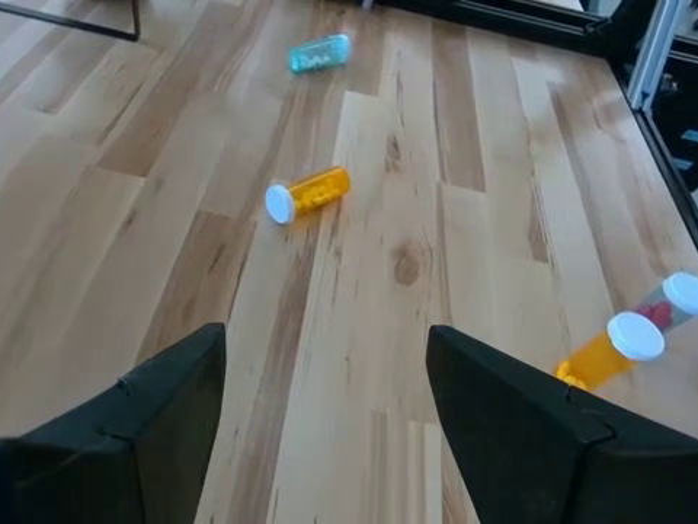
**Question:** In this image, is the orange bottle located at (291, 201) less than 13 cm from the tips of the fingers? Answer in JSON.
**Answer:** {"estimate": false}

**Question:** I need to line up with the white cap located at (636, 336). How far sideways? I need it in centimeters. Answer in JSON. Use signs: + is left.
**Answer:** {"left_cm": -17}

**Question:** Gripper pointing at the light blue bottle located at (320, 53) with under 4 cm of offset from its axis? Answer in JSON.
**Answer:** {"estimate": false}

